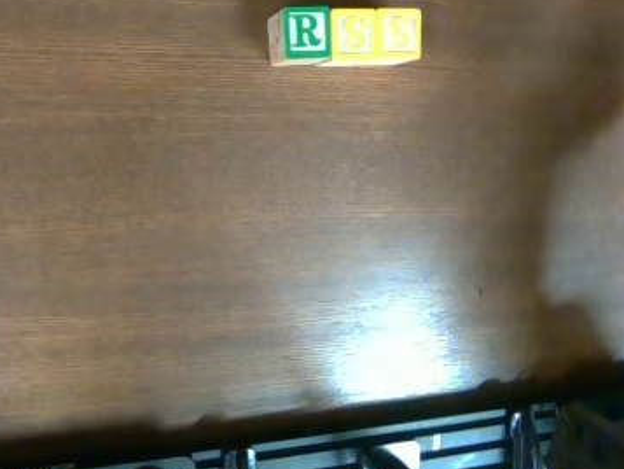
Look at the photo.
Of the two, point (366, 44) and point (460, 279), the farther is point (460, 279).
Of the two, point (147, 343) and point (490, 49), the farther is point (490, 49).
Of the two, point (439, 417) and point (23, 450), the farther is point (439, 417).
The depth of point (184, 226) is 367 mm.
